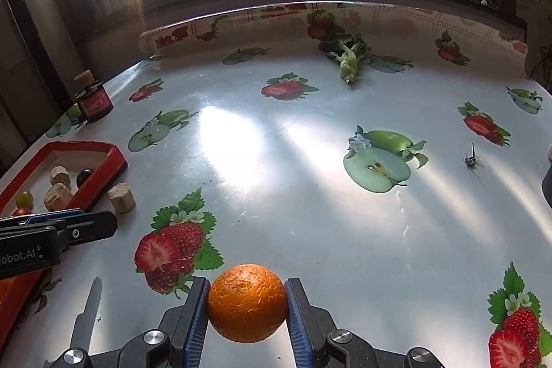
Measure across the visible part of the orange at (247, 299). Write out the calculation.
True size ≈ 3.3 cm
Opposite edges: (247, 263), (247, 342)
Size in pixels = 342 - 263 = 79 px
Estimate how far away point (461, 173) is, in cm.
19.0
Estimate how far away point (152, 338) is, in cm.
7.7
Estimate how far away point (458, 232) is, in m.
0.158
